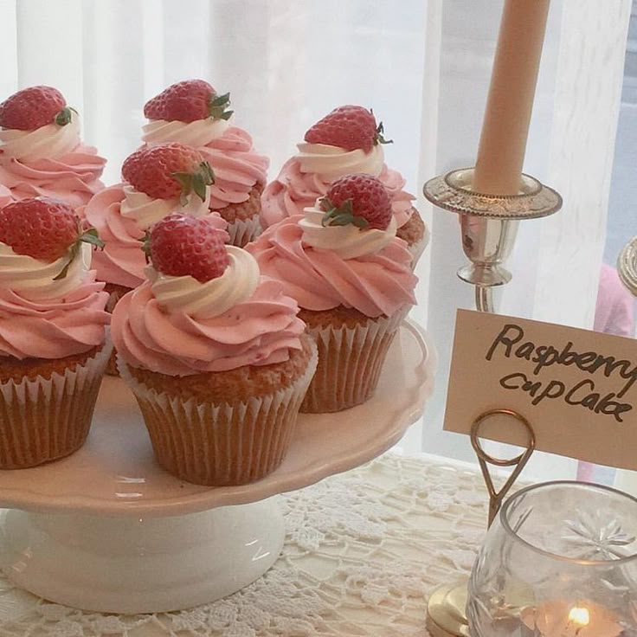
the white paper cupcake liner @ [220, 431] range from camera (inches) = 24.6
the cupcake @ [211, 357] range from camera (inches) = 23.8
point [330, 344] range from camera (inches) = 26.5
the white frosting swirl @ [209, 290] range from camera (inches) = 23.8
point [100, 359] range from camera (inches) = 25.3
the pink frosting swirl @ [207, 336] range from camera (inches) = 23.7
